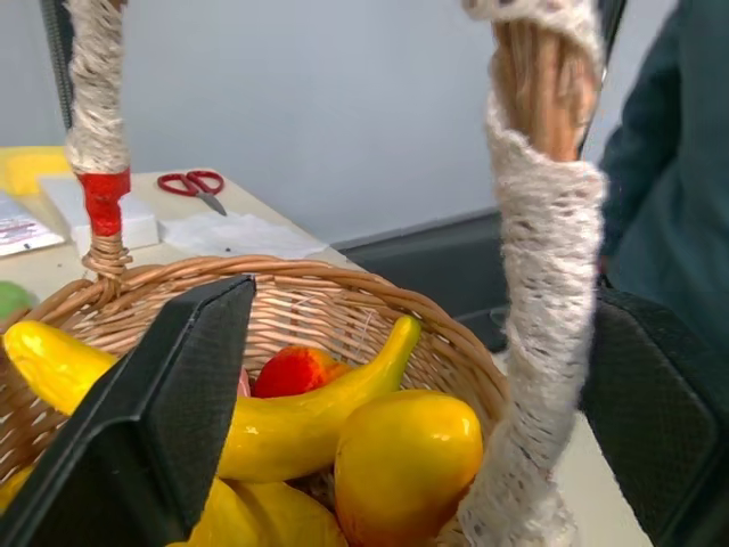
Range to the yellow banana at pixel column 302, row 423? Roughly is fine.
About 19 cm
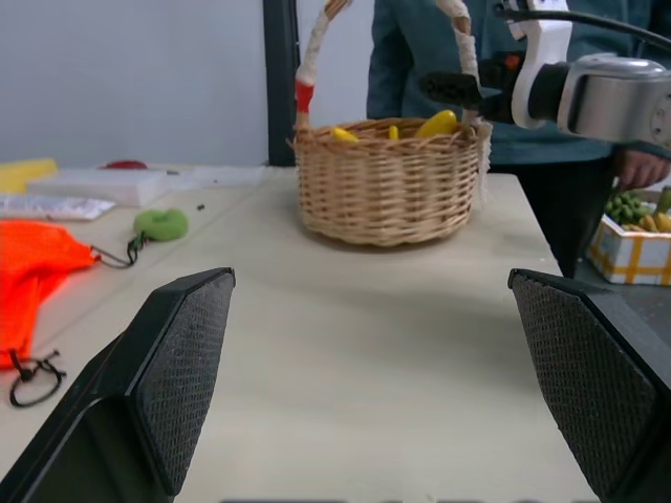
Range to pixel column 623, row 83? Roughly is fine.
About 27 cm
